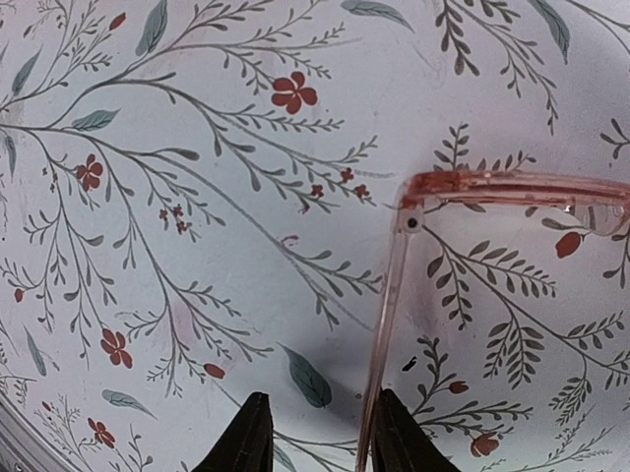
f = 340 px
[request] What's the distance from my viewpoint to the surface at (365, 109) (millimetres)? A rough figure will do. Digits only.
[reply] 96
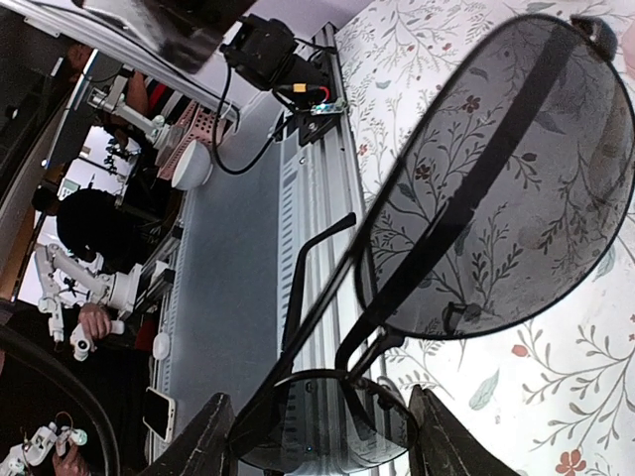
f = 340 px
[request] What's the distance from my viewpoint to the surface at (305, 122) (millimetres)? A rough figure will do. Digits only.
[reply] 454
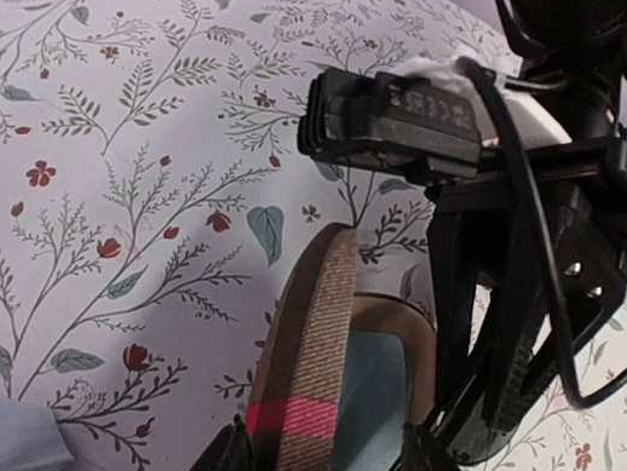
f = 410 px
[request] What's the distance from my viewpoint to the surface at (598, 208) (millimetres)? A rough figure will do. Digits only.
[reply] 121
